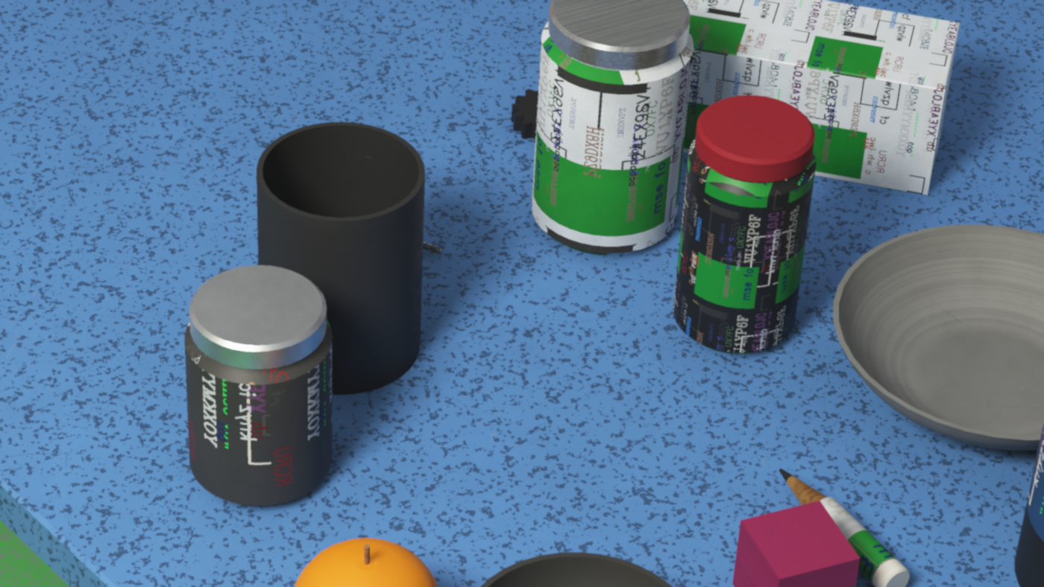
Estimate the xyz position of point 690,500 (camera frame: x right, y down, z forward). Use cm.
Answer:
(8.4, 10.3, 138.5)

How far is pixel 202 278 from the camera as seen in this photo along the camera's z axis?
1.506 metres

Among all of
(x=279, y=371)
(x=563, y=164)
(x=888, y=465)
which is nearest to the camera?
(x=279, y=371)

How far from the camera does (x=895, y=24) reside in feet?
5.246

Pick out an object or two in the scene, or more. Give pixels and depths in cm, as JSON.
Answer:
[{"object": "box", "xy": [833, 79], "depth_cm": 156.2}, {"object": "marker", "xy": [857, 536], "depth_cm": 134.6}]

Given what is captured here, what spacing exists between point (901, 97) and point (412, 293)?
1.050 feet

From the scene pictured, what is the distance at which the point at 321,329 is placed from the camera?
132.1 centimetres

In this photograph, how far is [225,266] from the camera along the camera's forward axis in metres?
1.515

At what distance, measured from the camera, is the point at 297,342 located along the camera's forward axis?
4.291ft

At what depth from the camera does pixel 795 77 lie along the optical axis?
1.567 meters

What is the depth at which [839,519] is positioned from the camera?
1355 mm

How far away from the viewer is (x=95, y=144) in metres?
1.598

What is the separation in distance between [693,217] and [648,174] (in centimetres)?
7.6

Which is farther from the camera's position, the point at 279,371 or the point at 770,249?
the point at 770,249

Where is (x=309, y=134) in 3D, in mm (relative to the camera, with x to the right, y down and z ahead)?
(-109, -82, 1427)

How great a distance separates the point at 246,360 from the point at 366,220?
0.106 meters

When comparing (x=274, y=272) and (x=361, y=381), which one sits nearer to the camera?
(x=274, y=272)

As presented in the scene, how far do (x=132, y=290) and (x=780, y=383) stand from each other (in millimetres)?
350
